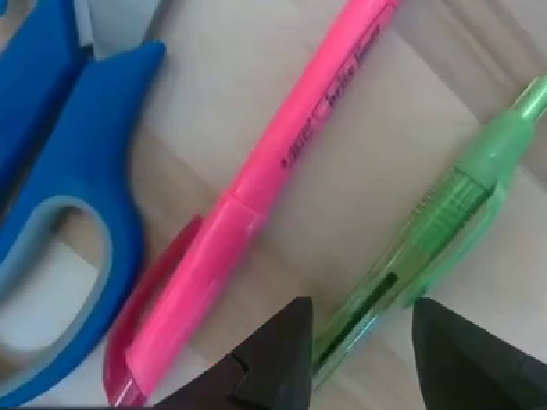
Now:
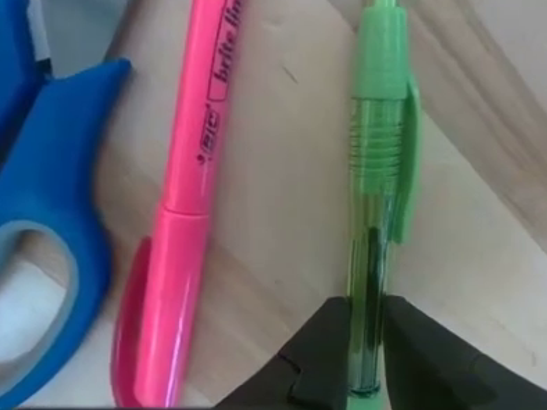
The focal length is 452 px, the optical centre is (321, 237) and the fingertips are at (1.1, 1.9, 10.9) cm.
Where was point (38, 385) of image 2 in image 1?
[62, 373]
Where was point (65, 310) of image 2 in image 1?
[98, 288]
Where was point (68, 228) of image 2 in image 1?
[105, 207]
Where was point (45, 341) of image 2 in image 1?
[76, 320]
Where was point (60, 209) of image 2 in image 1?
[97, 188]
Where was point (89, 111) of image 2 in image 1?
[127, 91]
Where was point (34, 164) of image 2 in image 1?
[74, 142]
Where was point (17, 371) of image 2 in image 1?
[44, 357]
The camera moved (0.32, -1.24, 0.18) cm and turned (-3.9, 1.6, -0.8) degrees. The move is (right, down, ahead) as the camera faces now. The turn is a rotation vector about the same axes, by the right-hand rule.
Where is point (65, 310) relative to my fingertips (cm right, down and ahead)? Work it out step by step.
In image 1: (98, 288)
Lens distortion: small
Without the rotation = (98, 288) rotated by (3.9, -1.6, 0.8) degrees = (83, 254)
Disparity in y = 254 - 310 = -56 px
Pixels from centre = 254 - 237 = 17 px
Depth = (focal length * move down - pixels from centre * move ahead) / disparity = (452 * (-1.24) - 17 * 0.18) / (-56) = (-560.48 - 3.06) / (-56) = -563.54 / (-56) = 10.1 cm
Right of the camera = (x - centre x) * depth / focal length = (65 - 321) * 10.1 / 452 = -5.7 cm
Down from the camera = (y - centre y) * depth / focal length = (310 - 237) * 10.1 / 452 = 1.6 cm
Offset = (right, down, depth) - fingertips = (-5.7, 1.6, 10.1) - (1.1, 1.9, 10.9) = (-6.8, -0.3, -0.8) cm
Would the fingertips close on that exact spot? no
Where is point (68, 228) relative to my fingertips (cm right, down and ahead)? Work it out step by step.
In image 1: (105, 207)
Lens distortion: small
Without the rotation = (105, 207) rotated by (3.9, -1.6, 0.8) degrees = (88, 172)
Disparity in y = 172 - 228 = -56 px
Pixels from centre = 172 - 237 = -65 px
Depth = (focal length * move down - pixels from centre * move ahead) / disparity = (452 * (-1.24) - (-65) * 0.18) / (-56) = (-560.48 - (-11.7)) / (-56) = -548.78 / (-56) = 9.8 cm
Right of the camera = (x - centre x) * depth / focal length = (68 - 321) * 9.8 / 452 = -5.5 cm
Down from the camera = (y - centre y) * depth / focal length = (228 - 237) * 9.8 / 452 = -0.2 cm
Offset = (right, down, depth) - fingertips = (-5.5, -0.2, 9.8) - (1.1, 1.9, 10.9) = (-6.6, -2.1, -1.1) cm
Would the fingertips close on that exact spot? no
